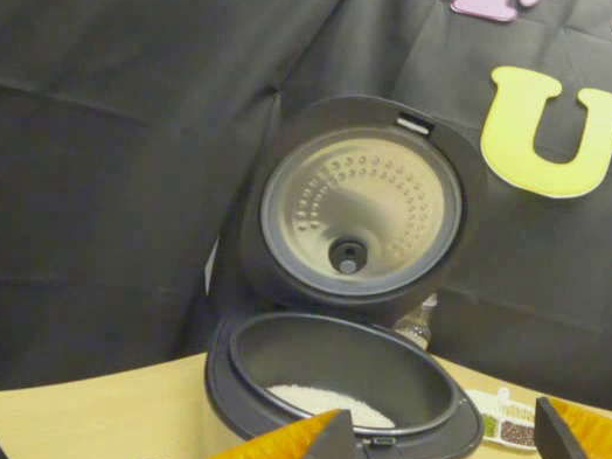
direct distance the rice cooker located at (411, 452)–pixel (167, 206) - 76 cm
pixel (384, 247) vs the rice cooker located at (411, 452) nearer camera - the rice cooker located at (411, 452)
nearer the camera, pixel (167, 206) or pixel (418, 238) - pixel (418, 238)
